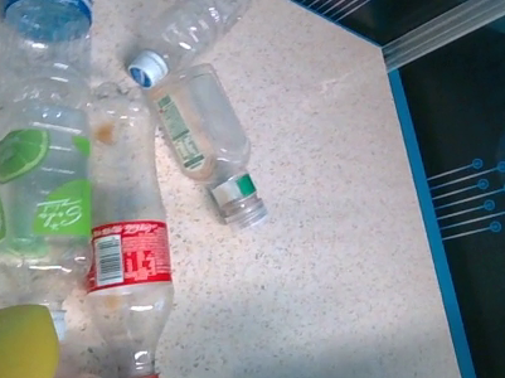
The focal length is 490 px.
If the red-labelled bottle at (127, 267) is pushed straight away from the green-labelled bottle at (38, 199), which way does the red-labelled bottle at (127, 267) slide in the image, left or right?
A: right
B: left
A
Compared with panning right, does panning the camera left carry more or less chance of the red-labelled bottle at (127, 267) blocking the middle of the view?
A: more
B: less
A
